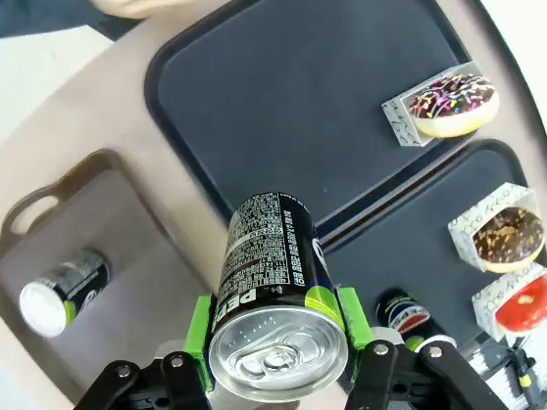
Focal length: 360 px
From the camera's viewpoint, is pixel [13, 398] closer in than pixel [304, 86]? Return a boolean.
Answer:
false
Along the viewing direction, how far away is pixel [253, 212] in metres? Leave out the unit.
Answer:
0.179
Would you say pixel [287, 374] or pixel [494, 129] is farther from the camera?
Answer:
pixel [494, 129]
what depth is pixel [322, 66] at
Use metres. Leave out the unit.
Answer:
0.350
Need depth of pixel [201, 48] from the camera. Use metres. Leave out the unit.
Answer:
0.339
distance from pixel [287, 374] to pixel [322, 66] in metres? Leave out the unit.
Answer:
0.315
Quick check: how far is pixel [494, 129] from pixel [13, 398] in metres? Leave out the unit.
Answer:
0.824
